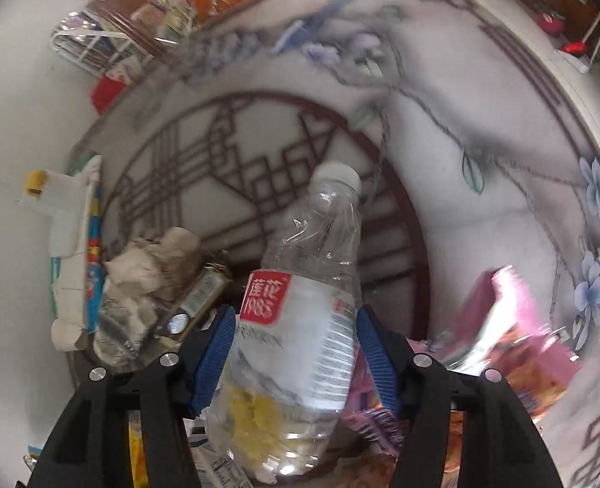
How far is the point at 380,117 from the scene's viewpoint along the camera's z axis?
0.592 ft

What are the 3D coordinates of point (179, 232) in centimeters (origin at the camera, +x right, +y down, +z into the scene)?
(-8.8, -0.9, 17.4)

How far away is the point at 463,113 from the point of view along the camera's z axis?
15.6 centimetres

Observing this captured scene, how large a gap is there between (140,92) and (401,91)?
42.7cm

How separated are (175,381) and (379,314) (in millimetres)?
133

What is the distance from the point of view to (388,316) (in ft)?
0.524

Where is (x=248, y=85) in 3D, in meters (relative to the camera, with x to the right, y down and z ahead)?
(-0.055, -0.171, 0.236)

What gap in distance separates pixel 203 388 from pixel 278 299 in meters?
0.049

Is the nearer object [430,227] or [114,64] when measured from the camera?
[430,227]

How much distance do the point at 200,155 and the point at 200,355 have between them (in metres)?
0.220

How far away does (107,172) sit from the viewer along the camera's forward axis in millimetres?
325

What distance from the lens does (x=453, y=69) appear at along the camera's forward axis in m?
0.161

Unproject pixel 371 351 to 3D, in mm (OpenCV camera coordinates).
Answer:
(28, 42, 91)

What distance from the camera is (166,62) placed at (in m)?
0.327

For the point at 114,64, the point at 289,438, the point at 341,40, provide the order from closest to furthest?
1. the point at 289,438
2. the point at 341,40
3. the point at 114,64

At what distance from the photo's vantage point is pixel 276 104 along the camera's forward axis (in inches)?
8.54

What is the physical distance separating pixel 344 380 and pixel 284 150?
176mm

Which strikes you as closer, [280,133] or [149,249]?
[149,249]

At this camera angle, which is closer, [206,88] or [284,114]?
[284,114]

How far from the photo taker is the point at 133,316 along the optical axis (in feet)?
0.705

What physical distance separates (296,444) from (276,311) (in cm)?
6.0

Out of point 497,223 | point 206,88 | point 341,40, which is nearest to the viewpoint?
point 497,223

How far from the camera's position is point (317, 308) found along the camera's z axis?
106 millimetres
